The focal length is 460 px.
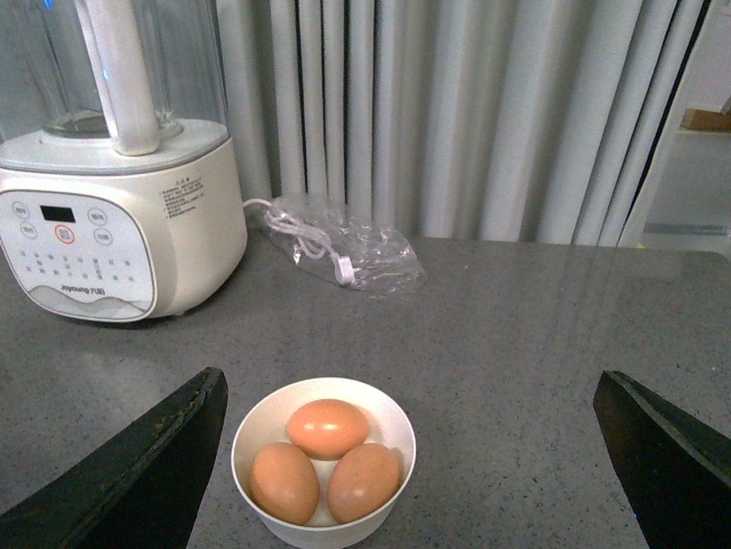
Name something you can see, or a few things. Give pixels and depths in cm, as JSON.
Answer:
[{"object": "bowl", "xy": [394, 418], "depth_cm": 32.1}]

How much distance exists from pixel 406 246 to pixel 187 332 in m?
0.27

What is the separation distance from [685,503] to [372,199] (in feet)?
2.00

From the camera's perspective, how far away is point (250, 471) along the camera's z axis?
0.946ft

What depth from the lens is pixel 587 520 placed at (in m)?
0.30

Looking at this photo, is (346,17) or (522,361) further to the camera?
(346,17)

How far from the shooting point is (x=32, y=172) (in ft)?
1.25

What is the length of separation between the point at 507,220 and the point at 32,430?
0.60 m

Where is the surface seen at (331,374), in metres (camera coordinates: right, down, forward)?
(-0.032, 0.086, 0.416)

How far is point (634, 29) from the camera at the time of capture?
0.51 m

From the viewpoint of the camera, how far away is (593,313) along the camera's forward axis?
510 millimetres

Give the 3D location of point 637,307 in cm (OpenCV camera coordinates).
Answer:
(31.4, 3.1, 52.3)

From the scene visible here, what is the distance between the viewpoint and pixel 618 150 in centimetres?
58.7

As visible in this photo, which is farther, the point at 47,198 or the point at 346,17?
the point at 346,17

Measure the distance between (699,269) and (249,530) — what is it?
24.72 inches

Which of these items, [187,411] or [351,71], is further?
[351,71]

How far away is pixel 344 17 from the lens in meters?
0.53

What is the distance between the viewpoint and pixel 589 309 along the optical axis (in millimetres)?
517
